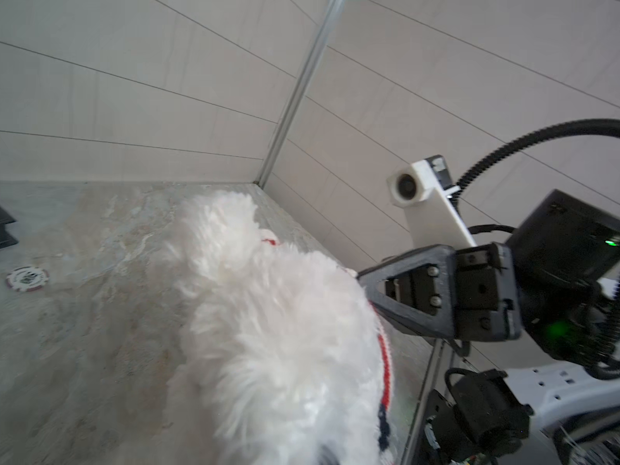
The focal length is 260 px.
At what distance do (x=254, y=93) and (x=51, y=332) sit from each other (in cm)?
66.7

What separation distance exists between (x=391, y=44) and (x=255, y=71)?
1.152 ft

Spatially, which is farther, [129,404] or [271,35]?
[271,35]

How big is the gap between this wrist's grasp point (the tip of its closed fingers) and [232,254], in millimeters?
52

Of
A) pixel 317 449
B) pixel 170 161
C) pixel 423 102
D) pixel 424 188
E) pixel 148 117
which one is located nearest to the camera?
pixel 317 449

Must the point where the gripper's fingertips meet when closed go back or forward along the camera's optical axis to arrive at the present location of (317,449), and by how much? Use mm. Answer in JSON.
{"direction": "back", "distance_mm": 29}

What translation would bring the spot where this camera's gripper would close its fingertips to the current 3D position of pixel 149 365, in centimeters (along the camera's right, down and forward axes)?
(-19.4, 10.1, 21.1)

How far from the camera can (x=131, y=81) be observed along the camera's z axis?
0.487 m

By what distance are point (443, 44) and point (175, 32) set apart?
0.587m

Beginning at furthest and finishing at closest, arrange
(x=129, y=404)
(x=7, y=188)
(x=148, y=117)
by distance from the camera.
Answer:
(x=148, y=117)
(x=7, y=188)
(x=129, y=404)

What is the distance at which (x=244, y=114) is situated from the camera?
0.740 meters

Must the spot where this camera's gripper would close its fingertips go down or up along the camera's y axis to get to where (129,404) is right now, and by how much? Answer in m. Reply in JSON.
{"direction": "down", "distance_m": 0.123}

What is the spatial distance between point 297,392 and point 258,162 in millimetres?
896

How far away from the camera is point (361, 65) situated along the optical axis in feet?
2.463

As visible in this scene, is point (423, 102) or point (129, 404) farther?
point (423, 102)

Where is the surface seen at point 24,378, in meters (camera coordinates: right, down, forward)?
(-0.295, 0.140, 0.231)

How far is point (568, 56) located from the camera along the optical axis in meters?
0.565

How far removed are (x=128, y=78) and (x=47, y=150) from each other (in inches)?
7.60

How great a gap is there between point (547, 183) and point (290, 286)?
724mm

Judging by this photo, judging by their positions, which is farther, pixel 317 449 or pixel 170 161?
pixel 170 161

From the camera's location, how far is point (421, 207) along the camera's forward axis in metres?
0.242

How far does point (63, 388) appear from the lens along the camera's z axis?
0.242 metres

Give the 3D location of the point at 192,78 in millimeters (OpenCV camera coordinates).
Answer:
(-266, -319, 575)

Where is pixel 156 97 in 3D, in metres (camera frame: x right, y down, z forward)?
(-0.328, -0.268, 0.539)

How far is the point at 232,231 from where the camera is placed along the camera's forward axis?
0.096 meters

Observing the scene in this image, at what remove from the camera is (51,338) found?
0.880 feet

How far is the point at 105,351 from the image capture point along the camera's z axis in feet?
0.943
